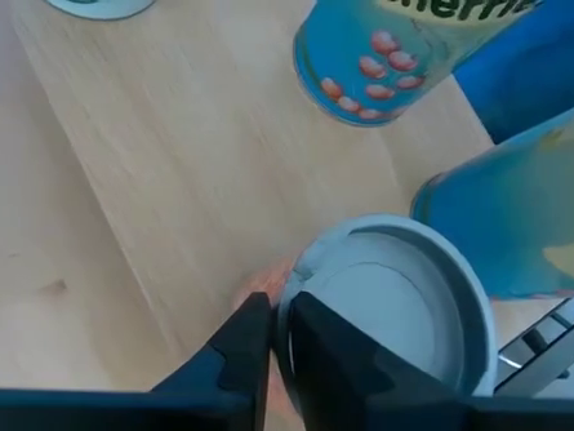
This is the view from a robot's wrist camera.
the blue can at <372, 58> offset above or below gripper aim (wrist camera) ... 2.6 inches up.
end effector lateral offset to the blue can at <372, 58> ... 1.6 inches to the right.
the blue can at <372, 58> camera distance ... 6.3 inches.
